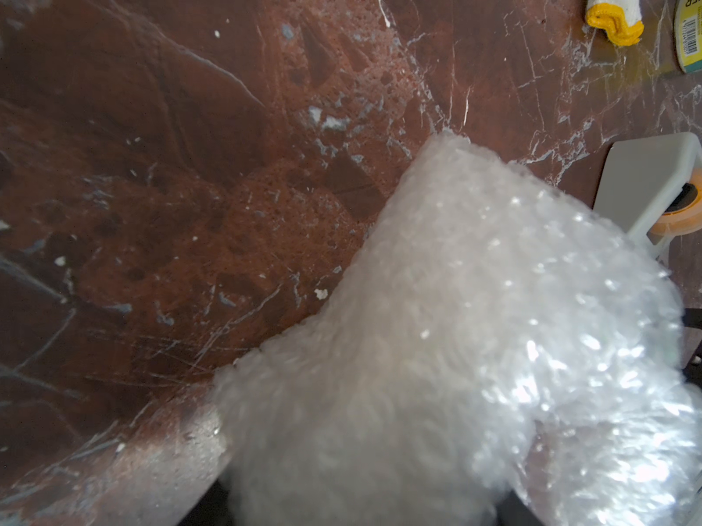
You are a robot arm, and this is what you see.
Are the camera and the surface at [221, 161] separated by more than 20 centimetres?
(A) No (B) Yes
(A)
Are the camera and the surface at [68, 124] separated by more than 4.6 centimetres?
(A) No (B) Yes
(B)
Are the camera and the surface at [428, 59] separated by more than 8 centimetres?
(A) No (B) Yes
(B)
Are the camera and the surface at [159, 284] separated by more than 4.5 centimetres?
(A) No (B) Yes
(B)
Are the camera and the surface at [326, 184] separated by more than 9 centimetres?
(A) Yes (B) No
(A)
Are the camera and the surface at [210, 21] separated by more than 16 centimetres?
(A) Yes (B) No
(B)
Please tell me the depth of the surface at [386, 121] as seen from the camera.
(A) 26 centimetres (B) 14 centimetres
(B)
